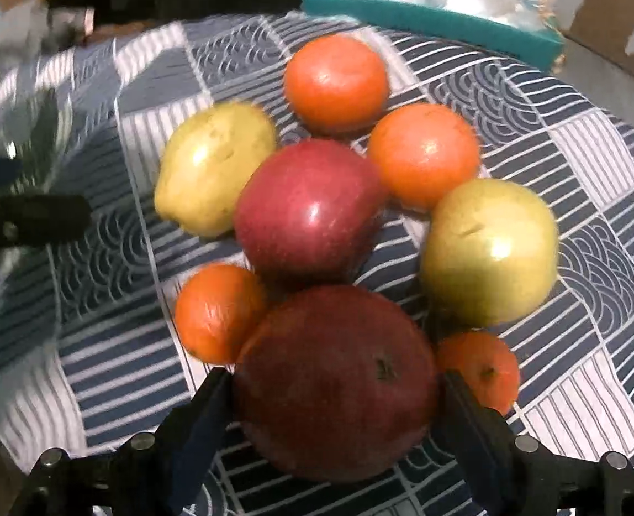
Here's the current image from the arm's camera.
The camera sees pixel <170, 198> at a depth of 155 mm.
The real-world distance between pixel <204, 26> and pixel <170, 198> is approximately 236 mm.
The direct distance between pixel <363, 181> and pixel <286, 88> works out to 104 mm.
Pixel <188, 180> is at a depth of 150 mm.
